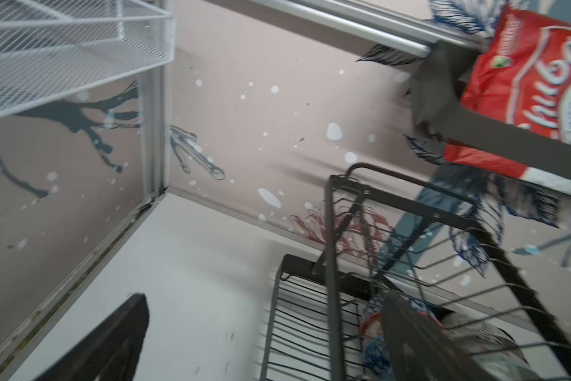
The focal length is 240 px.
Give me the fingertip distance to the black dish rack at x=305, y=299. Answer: 398 mm
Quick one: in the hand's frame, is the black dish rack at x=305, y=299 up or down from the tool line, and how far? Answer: down by 313 mm
